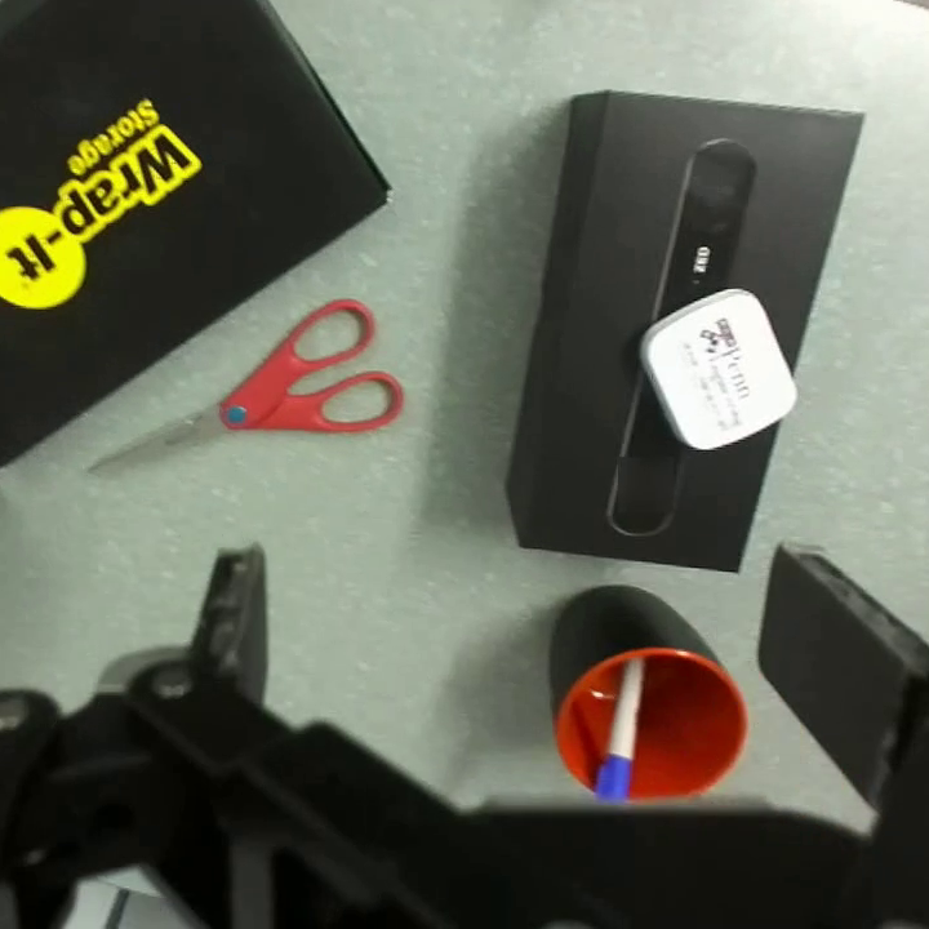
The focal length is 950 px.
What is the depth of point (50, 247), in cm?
45.7
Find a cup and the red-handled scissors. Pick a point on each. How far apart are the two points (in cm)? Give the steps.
Cup: pixel (619, 627), depth ≈ 47.5 cm
Red-handled scissors: pixel (258, 408), depth ≈ 51.1 cm
Gap in the image plane ≈ 21.5 cm
Depth gap = 51.1 − 47.5 = 3.6 cm
Distance = √(gap in the image plane² + depth gap²) = √(21.5² + 3.6²) = 21.8 cm
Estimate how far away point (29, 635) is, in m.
0.57
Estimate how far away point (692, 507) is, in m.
0.43
